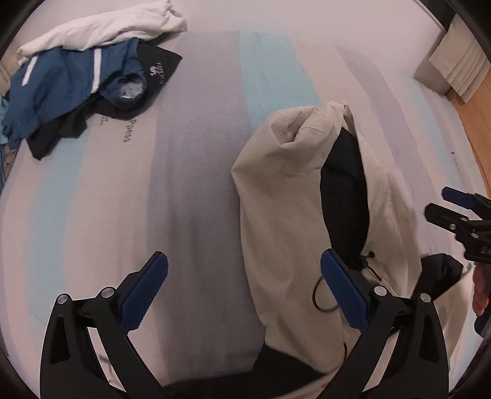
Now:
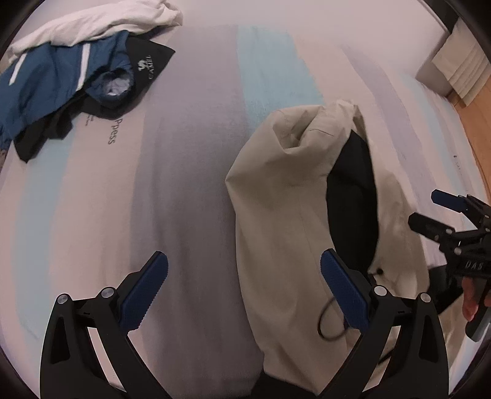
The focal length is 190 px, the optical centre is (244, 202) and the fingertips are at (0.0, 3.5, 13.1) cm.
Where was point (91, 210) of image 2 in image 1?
[108, 202]
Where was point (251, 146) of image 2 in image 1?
[253, 142]
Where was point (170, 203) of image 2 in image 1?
[182, 193]
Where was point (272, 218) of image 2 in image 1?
[271, 204]
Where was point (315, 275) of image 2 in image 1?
[310, 254]
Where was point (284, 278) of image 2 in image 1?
[282, 254]
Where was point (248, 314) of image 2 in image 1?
[251, 288]
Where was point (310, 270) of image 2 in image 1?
[305, 249]
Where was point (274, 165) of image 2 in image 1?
[272, 159]
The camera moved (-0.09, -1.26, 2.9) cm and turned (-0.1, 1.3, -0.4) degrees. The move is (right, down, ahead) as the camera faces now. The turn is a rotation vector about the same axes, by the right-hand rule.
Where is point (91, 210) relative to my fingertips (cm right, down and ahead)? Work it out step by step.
In image 1: (108, 202)
Lens distortion: too large to triangulate
Estimated depth ≈ 17.0 cm
Right of the camera ≈ -18.0 cm
Down from the camera ≈ 0.9 cm
Offset = (right, down, depth) - fingertips = (-18.0, 0.9, 17.0) - (0.0, 3.5, 13.1) = (-18.0, -2.6, 3.9) cm
Is that point where the fingertips would close? no
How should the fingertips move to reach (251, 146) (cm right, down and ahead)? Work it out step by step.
In image 1: (253, 142)
Lens distortion: small
With the camera's turn undone = (253, 142) rotated by (0.1, -1.3, 0.4) degrees = (249, 142)
Shift in y = 142 - 146 = -4 px, too small to triangulate
Estimated depth ≈ 15.3 cm
Right of the camera ≈ 0.6 cm
Down from the camera ≈ -4.7 cm
Offset = (right, down, depth) - fingertips = (0.6, -4.7, 15.3) - (0.0, 3.5, 13.1) = (0.6, -8.2, 2.2) cm
Is that point where the fingertips would close? no
